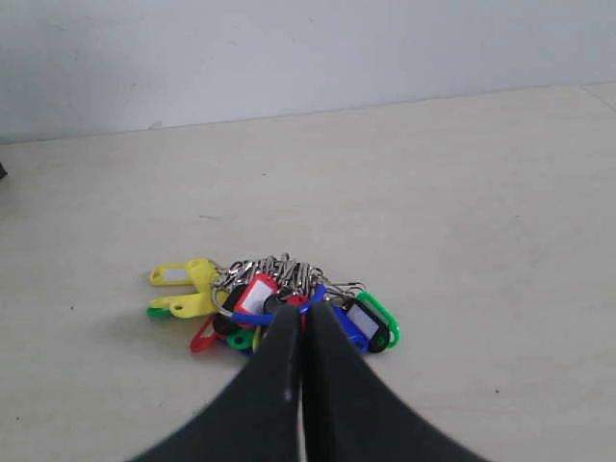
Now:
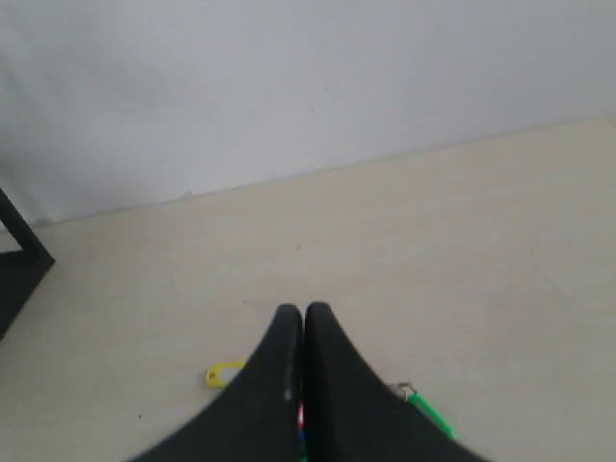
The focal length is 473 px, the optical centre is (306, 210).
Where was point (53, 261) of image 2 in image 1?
[5, 173]
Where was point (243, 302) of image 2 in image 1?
[201, 217]
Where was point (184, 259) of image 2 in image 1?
[144, 179]
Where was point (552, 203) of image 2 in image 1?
[523, 152]
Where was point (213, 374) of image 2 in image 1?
[157, 274]
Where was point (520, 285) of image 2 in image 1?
[484, 214]
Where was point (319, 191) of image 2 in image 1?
[292, 131]
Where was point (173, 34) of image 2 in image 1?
out of view
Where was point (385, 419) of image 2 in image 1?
on the gripper
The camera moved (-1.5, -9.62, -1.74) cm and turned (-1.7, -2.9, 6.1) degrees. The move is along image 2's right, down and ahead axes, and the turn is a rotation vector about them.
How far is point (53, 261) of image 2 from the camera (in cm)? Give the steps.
Same point in image 1: (5, 173)
Lens distortion: small
Corrected for the turn = (5, 173) rotated by (1.7, 2.9, -6.1) degrees = (34, 190)
Parallax in y = 190 - 261 = -71 px
Pixels from centre = 190 - 210 = -20 px
Depth = (focal length * move down - pixels from centre * move ahead) / parallax = (473 * (-9.62) - (-20) * (-1.74)) / (-71) = (-4550.26 - 34.8) / (-71) = -4585.06 / (-71) = 64.6 cm
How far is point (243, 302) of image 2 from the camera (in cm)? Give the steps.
Same point in image 1: (201, 217)
Lens distortion: small
Corrected for the turn = (201, 217) rotated by (1.7, 2.9, -6.1) degrees = (226, 213)
Parallax in y = 213 - 302 = -89 px
Pixels from centre = 213 - 210 = 3 px
Depth = (focal length * move down - pixels from centre * move ahead) / parallax = (473 * (-9.62) - 3 * (-1.74)) / (-89) = (-4550.26 - (-5.22)) / (-89) = -4545.04 / (-89) = 51.1 cm
